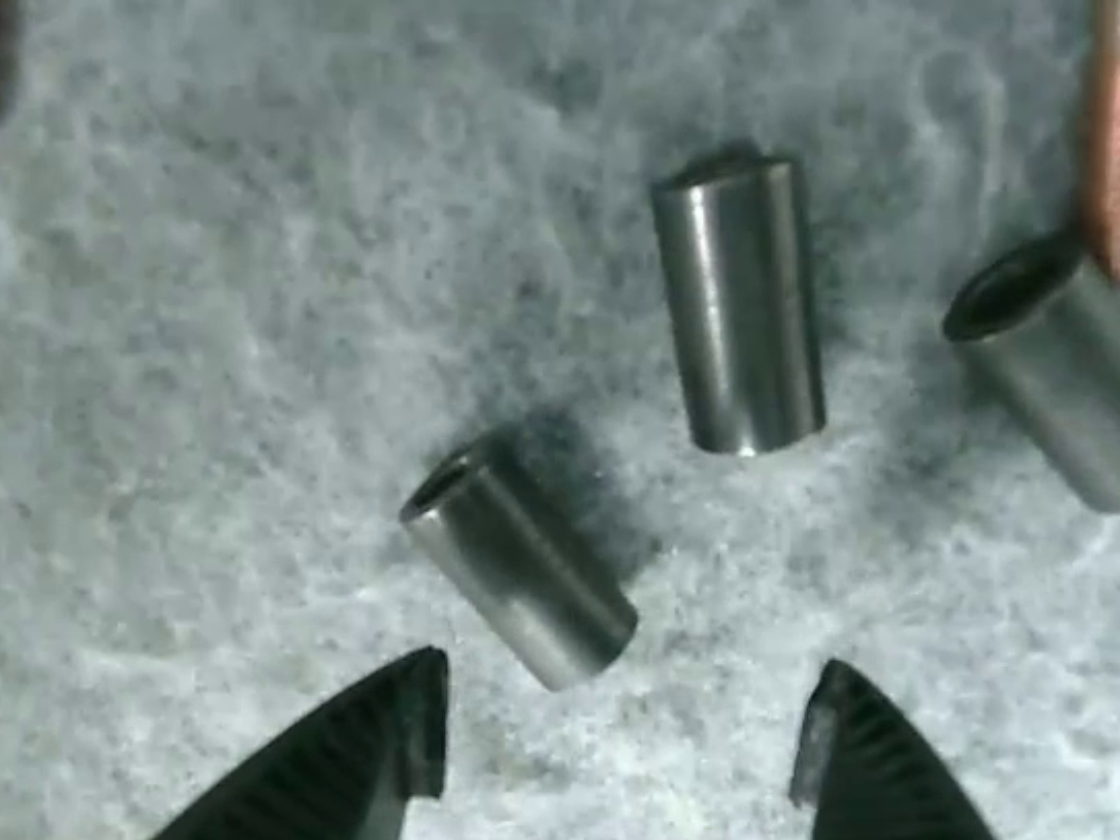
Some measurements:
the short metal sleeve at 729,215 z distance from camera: 4 in
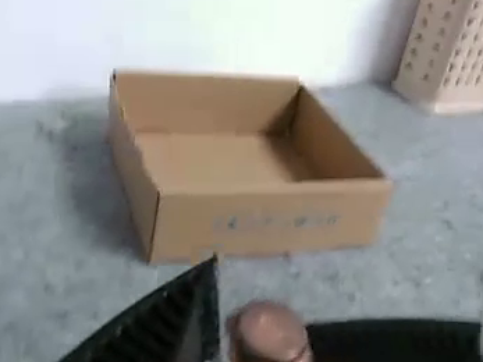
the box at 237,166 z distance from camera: 18 in
